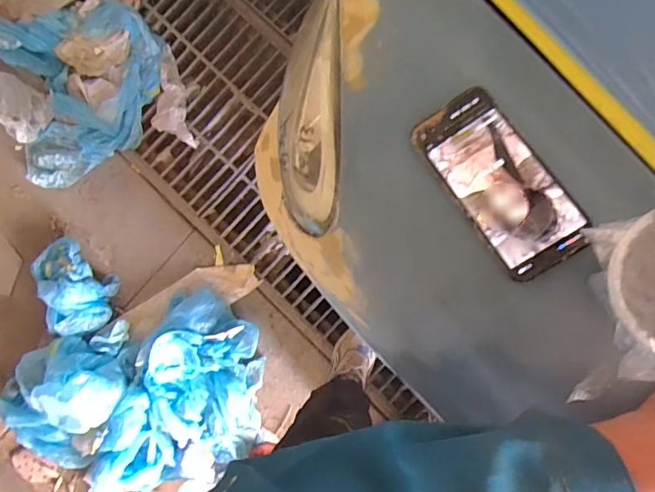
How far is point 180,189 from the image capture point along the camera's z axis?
4.529ft

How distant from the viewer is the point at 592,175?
0.387 metres

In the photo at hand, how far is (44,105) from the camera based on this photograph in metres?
1.387

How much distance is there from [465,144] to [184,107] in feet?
3.815

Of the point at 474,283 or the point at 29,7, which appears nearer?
the point at 474,283

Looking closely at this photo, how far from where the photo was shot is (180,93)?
137.6cm

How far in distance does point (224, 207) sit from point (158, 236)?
21.2 centimetres

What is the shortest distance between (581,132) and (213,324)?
1.124 meters

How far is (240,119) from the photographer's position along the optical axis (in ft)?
4.560

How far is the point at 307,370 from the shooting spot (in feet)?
4.530

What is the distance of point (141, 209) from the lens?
4.512ft

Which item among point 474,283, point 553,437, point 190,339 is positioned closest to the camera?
point 553,437

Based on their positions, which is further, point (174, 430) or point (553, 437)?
point (174, 430)

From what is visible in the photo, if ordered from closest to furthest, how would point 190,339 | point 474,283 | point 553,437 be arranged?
point 553,437, point 474,283, point 190,339

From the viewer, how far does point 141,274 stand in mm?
1413

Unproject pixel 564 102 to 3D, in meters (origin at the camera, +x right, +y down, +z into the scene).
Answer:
(0.200, -0.121, 0.401)

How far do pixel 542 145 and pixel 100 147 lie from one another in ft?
4.312

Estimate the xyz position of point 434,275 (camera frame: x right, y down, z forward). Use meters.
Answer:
(0.095, 0.026, 0.427)

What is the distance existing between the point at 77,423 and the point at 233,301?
505mm

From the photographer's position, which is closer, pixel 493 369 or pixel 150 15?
pixel 493 369

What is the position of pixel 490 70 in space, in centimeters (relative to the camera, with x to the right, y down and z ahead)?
(14.5, -15.6, 41.9)

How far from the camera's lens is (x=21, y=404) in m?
1.366

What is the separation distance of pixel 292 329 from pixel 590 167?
3.542 ft
